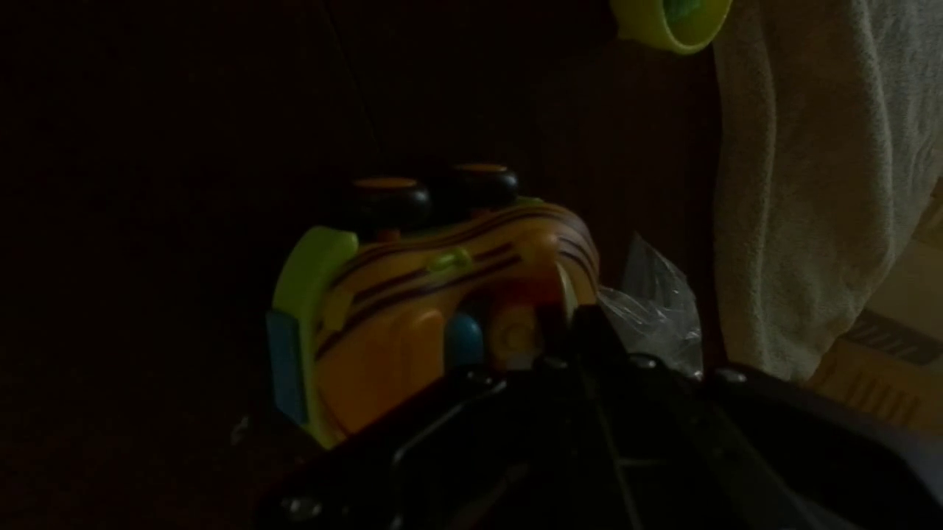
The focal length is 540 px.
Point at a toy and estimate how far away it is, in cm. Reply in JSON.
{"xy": [410, 304], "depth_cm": 14.3}
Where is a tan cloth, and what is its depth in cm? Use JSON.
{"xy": [829, 65], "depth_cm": 34.9}
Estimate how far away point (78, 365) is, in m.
0.153
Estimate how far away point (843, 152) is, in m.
0.432
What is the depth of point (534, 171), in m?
0.244
